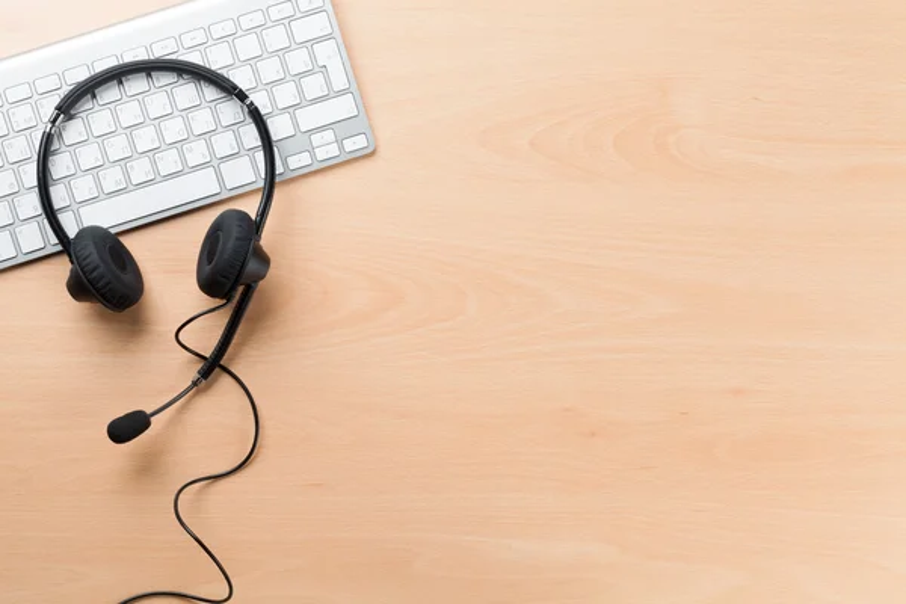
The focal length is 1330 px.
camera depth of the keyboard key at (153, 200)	0.863 m
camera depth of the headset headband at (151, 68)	0.848 m
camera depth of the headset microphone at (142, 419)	0.848 m
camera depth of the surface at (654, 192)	0.872 m
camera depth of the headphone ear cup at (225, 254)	0.816 m
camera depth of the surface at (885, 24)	0.873 m
